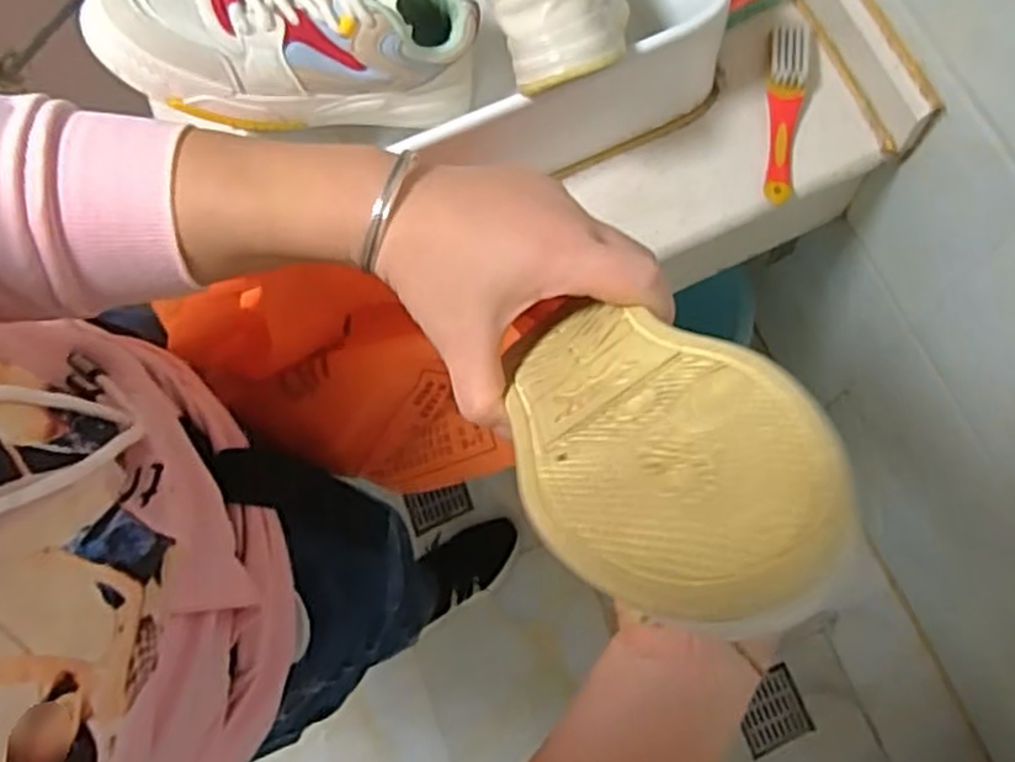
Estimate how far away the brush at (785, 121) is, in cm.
66.7
